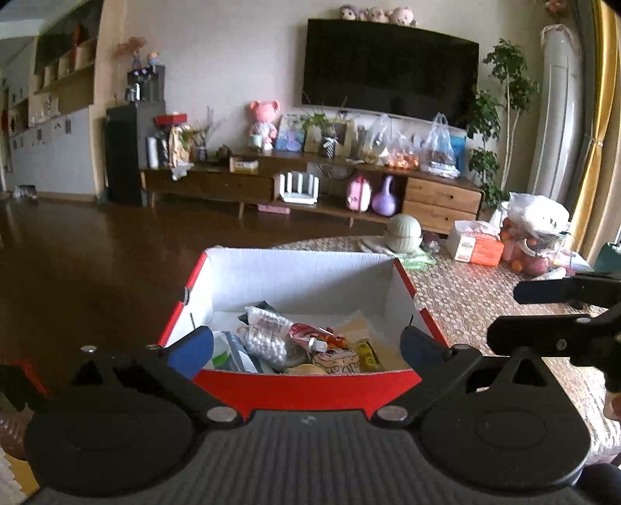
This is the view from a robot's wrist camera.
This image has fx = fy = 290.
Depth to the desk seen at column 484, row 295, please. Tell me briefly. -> About 0.525 meters from the camera.
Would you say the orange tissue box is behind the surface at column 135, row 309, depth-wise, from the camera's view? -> No
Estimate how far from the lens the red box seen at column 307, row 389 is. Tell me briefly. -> Somewhere near 0.224 meters.
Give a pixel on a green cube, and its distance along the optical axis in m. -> I don't see a green cube.
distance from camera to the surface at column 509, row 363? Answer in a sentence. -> The depth is 0.075 meters.
